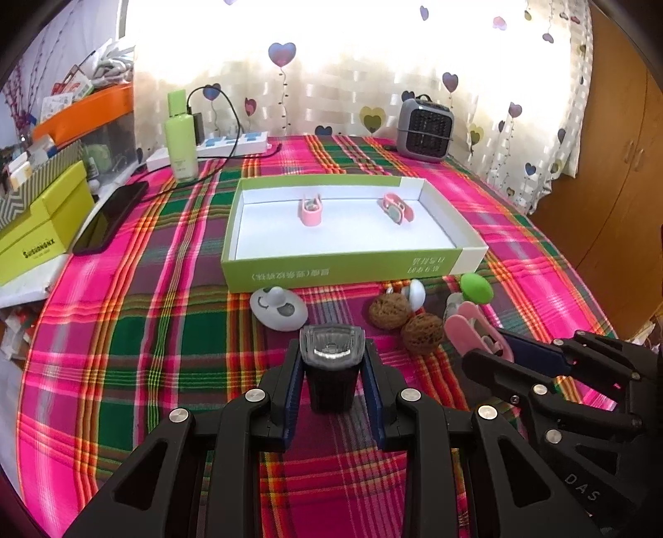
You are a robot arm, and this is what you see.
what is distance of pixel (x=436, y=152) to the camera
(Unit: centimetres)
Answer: 45.0 cm
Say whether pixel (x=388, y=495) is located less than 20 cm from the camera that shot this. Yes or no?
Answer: yes
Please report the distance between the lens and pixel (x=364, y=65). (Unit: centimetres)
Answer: 44.8 cm
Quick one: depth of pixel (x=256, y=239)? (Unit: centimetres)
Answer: 24.6 cm
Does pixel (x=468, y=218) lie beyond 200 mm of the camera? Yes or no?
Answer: yes
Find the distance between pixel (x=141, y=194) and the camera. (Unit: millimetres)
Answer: 297 mm
